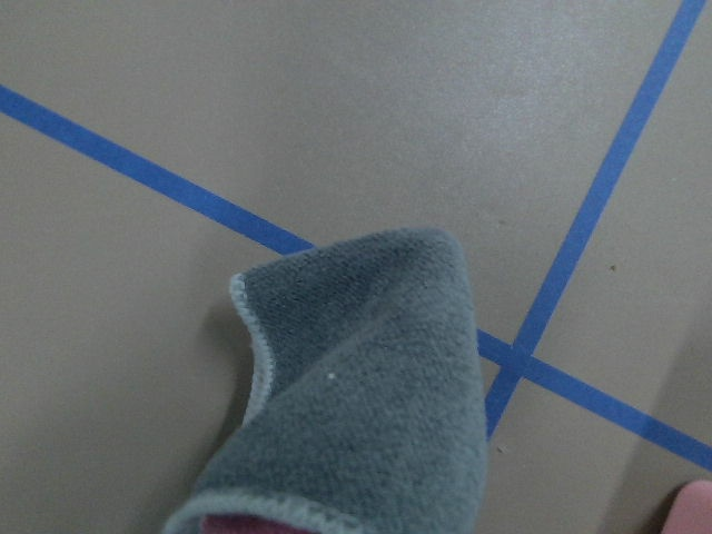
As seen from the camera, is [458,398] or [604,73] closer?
[458,398]

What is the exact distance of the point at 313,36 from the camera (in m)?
0.22

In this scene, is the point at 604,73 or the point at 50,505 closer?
the point at 50,505

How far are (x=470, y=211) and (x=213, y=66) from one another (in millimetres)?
127

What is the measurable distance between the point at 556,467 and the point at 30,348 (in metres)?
0.23

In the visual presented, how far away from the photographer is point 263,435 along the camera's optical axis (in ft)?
0.39

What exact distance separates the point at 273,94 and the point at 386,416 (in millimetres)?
154

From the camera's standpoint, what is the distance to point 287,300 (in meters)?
0.19

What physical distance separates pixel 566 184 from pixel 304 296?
5.11 inches

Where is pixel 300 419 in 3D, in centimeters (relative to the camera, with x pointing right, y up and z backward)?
(-1.3, -3.6, -12.1)

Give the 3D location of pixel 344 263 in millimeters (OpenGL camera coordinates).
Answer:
(-5, 1, -185)

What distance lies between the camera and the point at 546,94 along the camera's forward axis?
0.756 ft

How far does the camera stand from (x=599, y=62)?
0.23 m

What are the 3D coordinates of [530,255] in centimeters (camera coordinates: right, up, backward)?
(7.7, 0.4, -22.9)

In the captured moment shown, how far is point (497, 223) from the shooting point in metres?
0.23

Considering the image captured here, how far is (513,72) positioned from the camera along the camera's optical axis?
0.23 m

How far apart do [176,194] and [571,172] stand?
173mm

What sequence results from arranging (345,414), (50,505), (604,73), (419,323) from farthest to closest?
1. (604,73)
2. (50,505)
3. (419,323)
4. (345,414)

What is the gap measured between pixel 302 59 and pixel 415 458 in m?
0.17

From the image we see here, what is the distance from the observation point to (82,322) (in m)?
0.21

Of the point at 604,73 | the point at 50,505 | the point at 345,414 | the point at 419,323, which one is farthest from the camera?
the point at 604,73

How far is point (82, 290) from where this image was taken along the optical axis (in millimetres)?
214

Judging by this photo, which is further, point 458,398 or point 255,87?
point 255,87
